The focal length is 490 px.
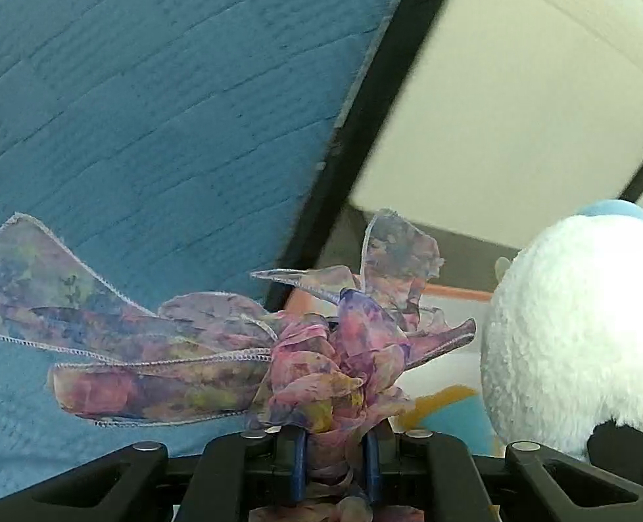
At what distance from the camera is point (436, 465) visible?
0.282ft

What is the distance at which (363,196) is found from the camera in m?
0.394

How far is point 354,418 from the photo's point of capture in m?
0.116

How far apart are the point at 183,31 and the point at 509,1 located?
9.19 inches

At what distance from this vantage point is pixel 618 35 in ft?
1.001

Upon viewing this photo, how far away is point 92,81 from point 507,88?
32.2 centimetres

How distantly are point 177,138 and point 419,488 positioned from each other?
359mm

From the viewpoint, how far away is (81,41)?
1.051ft

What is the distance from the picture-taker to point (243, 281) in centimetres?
49.3

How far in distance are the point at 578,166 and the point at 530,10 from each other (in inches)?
6.36

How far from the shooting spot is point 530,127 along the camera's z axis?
1.182 ft

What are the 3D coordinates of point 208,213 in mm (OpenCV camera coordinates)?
(-104, -44, 439)

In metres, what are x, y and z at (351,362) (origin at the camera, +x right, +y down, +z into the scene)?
(0.008, 0.026, 0.124)

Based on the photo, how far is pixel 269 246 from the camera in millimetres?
464

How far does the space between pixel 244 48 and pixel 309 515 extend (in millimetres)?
326

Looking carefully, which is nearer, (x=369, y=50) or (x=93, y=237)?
(x=369, y=50)

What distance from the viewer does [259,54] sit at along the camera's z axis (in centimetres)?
34.4

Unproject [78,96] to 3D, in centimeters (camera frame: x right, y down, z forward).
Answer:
(-19.9, -13.9, 35.1)

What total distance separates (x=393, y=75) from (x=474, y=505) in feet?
1.040

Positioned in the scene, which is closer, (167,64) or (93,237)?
(167,64)
